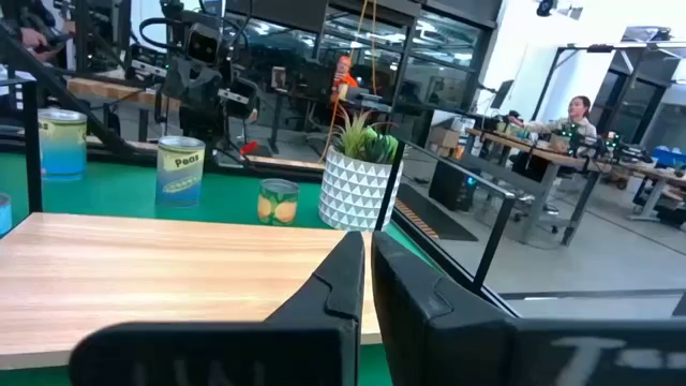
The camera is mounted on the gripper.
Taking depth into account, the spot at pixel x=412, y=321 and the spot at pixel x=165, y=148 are 0.51 meters apart.
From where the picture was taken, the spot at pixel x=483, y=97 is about 4.24 meters away.
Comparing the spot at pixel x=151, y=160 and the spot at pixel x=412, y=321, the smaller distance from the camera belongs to the spot at pixel x=412, y=321.
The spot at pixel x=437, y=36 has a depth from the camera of 4.22 meters.
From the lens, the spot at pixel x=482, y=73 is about 4.48 meters away.
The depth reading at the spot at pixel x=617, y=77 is 3.71 meters.
